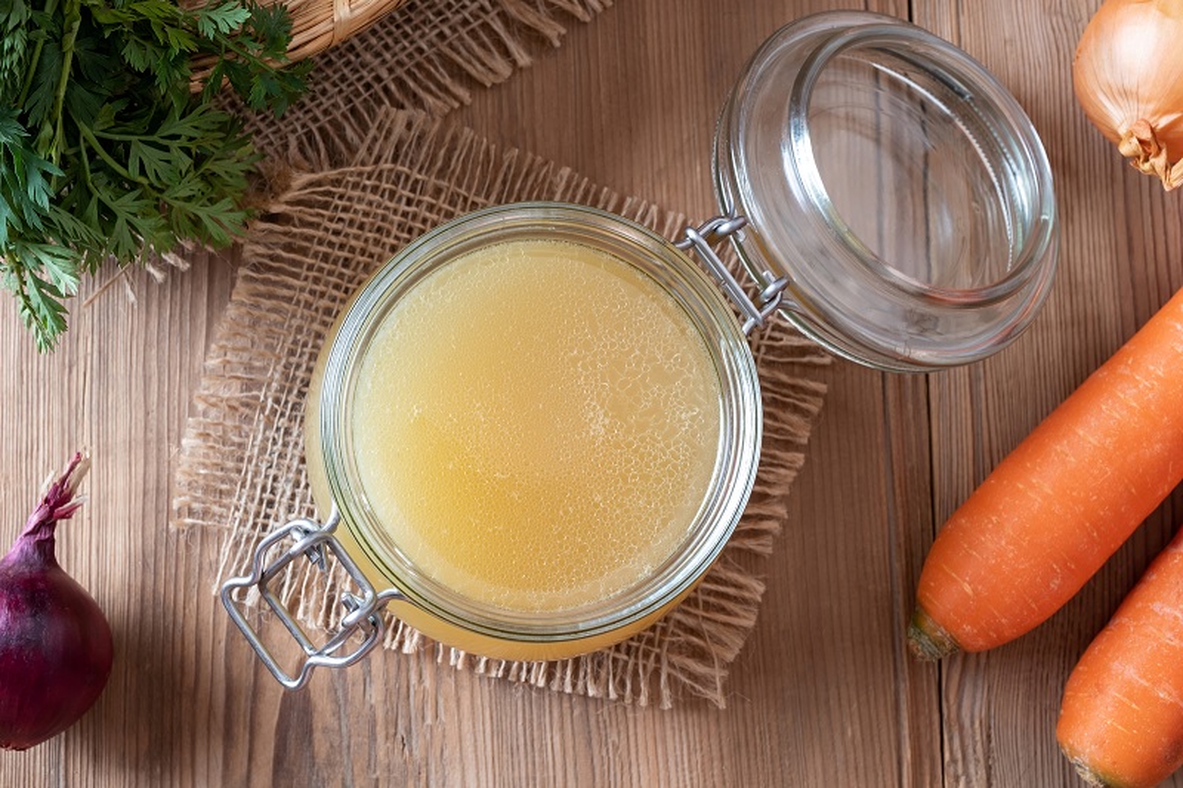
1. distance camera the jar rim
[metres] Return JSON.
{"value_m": 0.384}
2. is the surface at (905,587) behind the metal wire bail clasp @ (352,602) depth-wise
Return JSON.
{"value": true}
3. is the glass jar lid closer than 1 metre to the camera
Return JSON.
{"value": true}
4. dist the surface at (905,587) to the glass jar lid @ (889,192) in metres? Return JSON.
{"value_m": 0.104}
